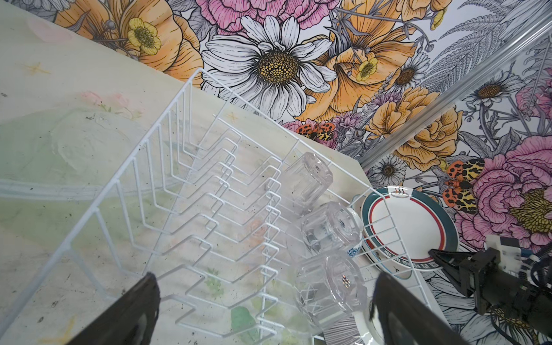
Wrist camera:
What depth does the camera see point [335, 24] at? 48.7 cm.
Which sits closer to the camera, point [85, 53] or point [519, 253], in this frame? Point [85, 53].
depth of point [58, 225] 21.7 cm.
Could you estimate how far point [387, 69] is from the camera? 61.7 cm.
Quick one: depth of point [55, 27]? 34.2 cm.
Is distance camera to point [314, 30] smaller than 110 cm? Yes.
